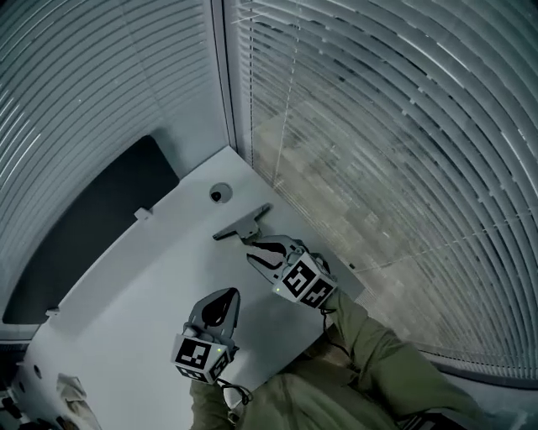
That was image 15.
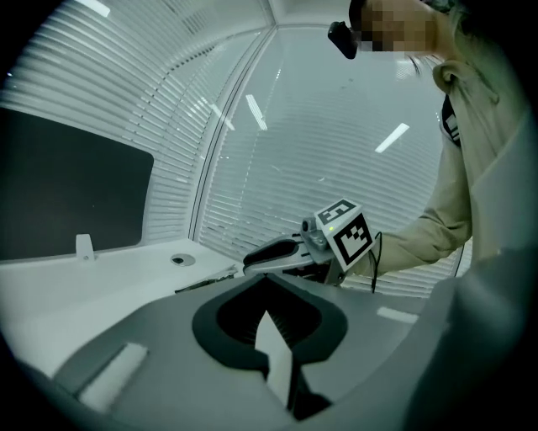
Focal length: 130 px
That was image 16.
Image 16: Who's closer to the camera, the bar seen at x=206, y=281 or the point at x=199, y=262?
the bar seen at x=206, y=281
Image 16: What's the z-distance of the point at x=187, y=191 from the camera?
17.0 in
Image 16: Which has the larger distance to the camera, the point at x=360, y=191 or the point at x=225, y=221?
the point at x=225, y=221
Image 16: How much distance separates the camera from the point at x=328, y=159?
14.8 in
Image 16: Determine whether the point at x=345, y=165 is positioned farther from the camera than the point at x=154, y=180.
yes
